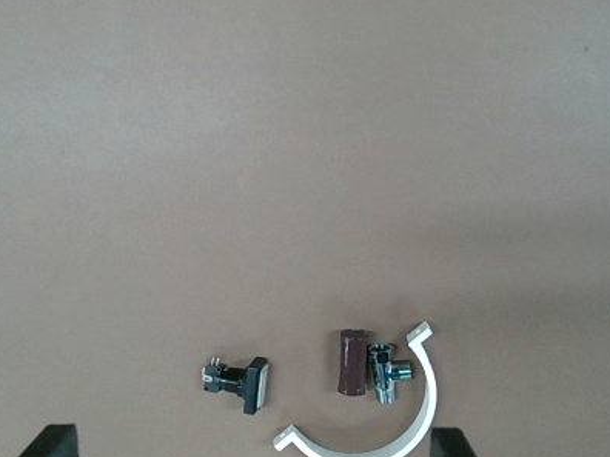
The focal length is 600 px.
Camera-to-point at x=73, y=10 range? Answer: 57.2 cm.
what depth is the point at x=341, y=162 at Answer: Close to 58.7 cm.
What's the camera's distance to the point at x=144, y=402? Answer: About 61.9 cm.
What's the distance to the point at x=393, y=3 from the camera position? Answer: Maybe 56.8 cm.
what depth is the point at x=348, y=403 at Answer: I'd say 61.6 cm.
